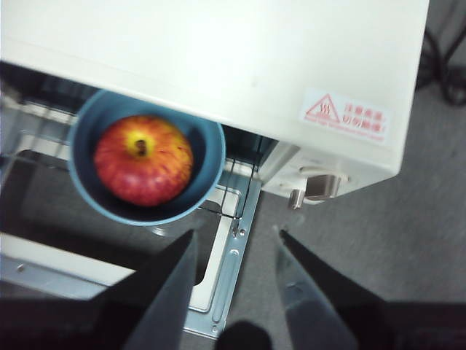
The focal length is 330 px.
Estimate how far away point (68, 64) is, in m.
0.194
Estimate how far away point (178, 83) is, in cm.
19.7
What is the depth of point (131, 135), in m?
0.248
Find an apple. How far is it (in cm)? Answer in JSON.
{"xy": [143, 161], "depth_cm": 24.3}
